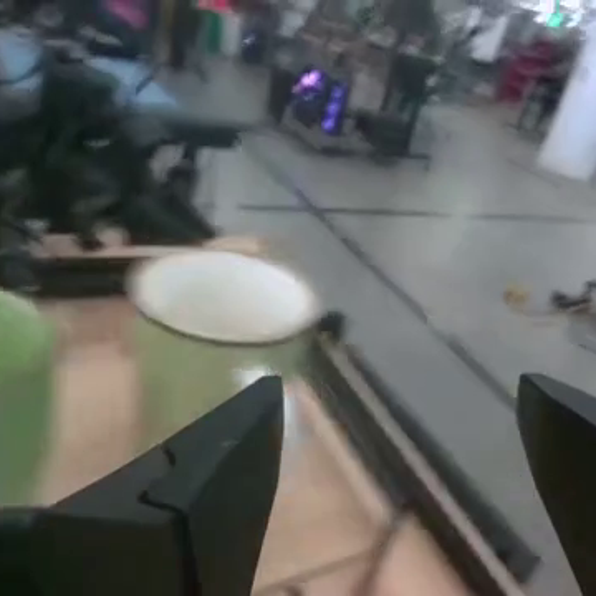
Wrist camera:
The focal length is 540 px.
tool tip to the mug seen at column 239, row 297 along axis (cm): 17.2
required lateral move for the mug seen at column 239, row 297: left
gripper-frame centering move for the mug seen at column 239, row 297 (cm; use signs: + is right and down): -6.9, 4.3
